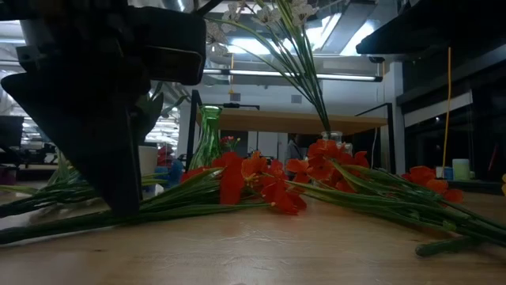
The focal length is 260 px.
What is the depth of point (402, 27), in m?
0.257
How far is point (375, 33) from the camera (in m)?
0.268
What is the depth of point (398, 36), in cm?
26.0
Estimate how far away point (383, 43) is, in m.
0.267
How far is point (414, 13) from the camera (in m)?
0.250
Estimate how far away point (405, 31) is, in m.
0.257
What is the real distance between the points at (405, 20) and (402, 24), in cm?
0.3
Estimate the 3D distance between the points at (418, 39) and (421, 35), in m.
0.004
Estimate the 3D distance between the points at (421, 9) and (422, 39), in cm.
2.8
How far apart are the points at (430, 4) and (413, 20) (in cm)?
1.8
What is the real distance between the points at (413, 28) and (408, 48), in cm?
5.1
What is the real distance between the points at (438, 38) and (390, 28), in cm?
4.4
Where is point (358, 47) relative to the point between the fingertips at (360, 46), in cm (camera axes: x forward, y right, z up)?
1.4, 0.3, 0.4
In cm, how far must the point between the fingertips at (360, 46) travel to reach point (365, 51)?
1.7
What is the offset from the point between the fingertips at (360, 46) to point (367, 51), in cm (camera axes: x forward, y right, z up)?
1.2, 1.3, -0.1
